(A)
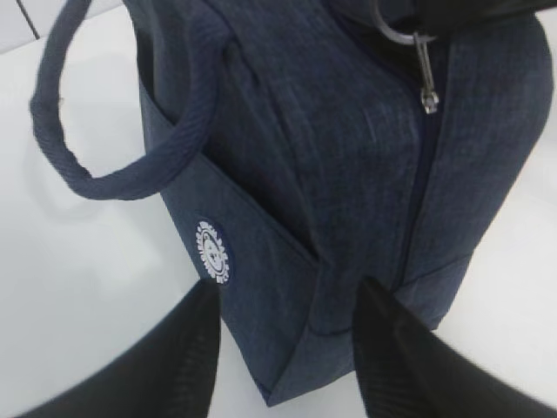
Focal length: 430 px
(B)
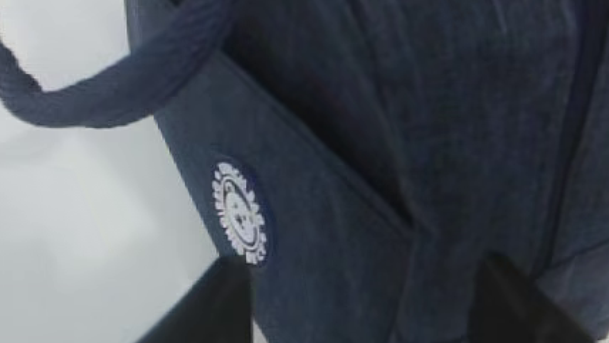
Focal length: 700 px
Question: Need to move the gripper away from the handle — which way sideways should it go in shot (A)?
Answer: right

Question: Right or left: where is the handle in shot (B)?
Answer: left

